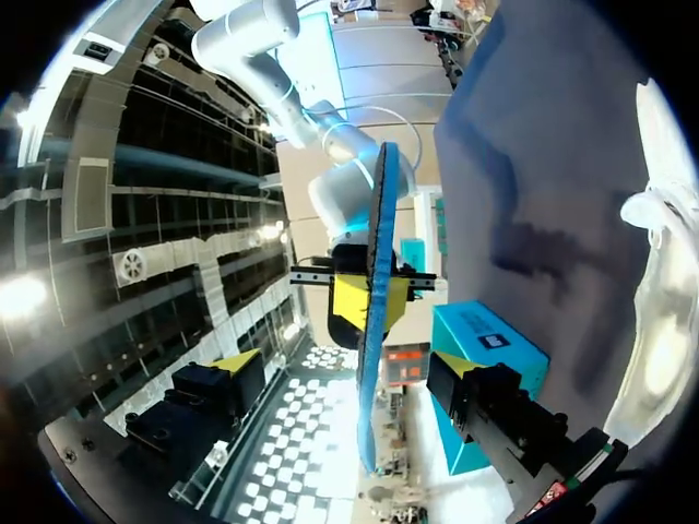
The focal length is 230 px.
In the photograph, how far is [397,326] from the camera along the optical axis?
254.5 centimetres

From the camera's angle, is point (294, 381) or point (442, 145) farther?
point (294, 381)

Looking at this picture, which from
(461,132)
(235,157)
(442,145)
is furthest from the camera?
(235,157)

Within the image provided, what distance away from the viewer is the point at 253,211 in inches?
260.73

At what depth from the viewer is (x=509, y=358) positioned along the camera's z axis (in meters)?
0.292

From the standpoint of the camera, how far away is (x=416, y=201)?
5.730ft

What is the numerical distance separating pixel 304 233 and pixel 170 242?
3738 mm

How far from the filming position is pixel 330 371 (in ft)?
25.763

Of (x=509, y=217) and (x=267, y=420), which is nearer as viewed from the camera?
(x=509, y=217)

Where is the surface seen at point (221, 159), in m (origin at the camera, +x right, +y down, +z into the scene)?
(-3.333, -2.835, 4.956)

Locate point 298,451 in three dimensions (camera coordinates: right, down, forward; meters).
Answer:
(-1.522, 5.732, 5.387)

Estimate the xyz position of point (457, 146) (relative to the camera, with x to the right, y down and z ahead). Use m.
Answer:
(0.346, -0.381, 0.599)

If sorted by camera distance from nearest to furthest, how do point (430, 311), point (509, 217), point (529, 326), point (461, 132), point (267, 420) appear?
point (529, 326) < point (509, 217) < point (461, 132) < point (430, 311) < point (267, 420)

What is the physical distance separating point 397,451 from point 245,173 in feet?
30.851

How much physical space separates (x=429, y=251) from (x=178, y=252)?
498.0 cm

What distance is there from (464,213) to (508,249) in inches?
10.81

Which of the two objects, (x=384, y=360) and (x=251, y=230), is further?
(x=251, y=230)

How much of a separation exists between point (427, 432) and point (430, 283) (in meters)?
5.925

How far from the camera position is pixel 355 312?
0.430 ft

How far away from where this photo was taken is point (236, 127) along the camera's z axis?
17.266ft

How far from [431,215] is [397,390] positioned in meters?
7.608

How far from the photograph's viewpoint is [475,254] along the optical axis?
593 millimetres

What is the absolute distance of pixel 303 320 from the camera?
27.817 ft
